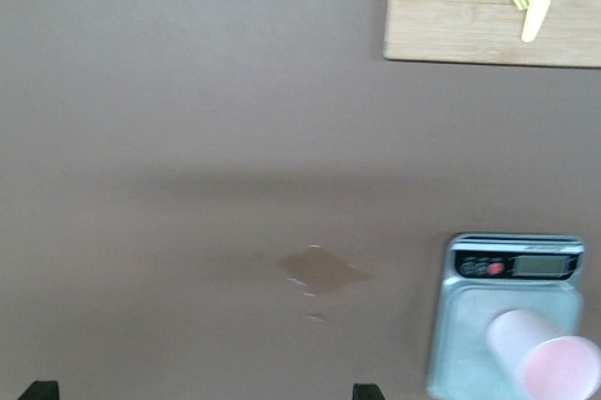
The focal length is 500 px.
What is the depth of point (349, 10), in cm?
48.8
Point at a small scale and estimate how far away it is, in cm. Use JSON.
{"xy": [495, 272], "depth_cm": 53.6}
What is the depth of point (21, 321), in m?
0.57
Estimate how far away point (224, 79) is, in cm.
50.5
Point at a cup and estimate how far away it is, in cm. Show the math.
Pixel: (555, 367)
Endpoints: (514, 378), (571, 336)
Size in the image = sqrt((571 - 514)^2 + (378 - 336)^2) = 71 px
Actual size ≈ 6.4 cm
Distance from the camera = focal length * actual size / size in the image = 500 * 6.4 / 71 = 45.1 cm
